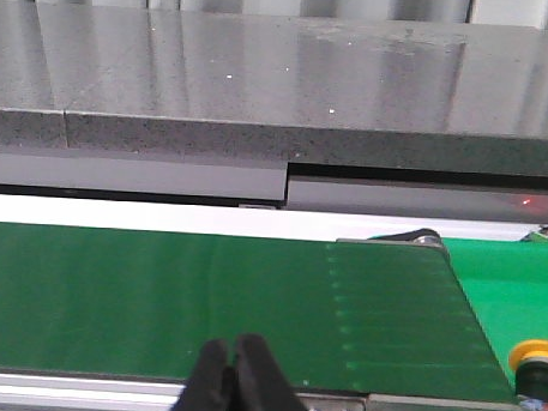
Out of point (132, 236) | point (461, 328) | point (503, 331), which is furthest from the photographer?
point (503, 331)

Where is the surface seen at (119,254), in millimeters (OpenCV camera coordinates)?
(-104, 33, 392)

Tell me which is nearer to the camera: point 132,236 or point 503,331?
point 132,236

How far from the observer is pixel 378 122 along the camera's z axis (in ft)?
1.923

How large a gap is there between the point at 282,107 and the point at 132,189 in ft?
0.585

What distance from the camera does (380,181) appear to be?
0.618 meters

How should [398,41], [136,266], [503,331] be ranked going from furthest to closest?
[398,41] > [503,331] > [136,266]

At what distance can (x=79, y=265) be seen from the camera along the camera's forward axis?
37.7cm

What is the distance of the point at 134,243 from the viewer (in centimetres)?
40.5

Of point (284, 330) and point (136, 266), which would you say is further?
point (136, 266)

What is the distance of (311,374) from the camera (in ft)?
0.999

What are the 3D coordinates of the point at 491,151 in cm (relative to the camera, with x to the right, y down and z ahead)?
(20.2, -5.0, 57.6)

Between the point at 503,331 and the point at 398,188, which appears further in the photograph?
the point at 398,188

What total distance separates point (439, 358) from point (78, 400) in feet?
0.627

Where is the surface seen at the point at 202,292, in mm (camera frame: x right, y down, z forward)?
(-44, 54, 360)

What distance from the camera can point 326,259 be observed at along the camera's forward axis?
40.4 cm

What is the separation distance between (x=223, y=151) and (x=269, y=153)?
4.5 cm

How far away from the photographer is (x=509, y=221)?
62.9cm

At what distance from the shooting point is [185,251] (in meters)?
0.400

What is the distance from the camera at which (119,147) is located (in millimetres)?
576

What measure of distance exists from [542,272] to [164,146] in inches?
13.99

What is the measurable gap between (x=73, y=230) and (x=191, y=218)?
0.595 feet

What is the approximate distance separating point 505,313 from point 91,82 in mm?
477
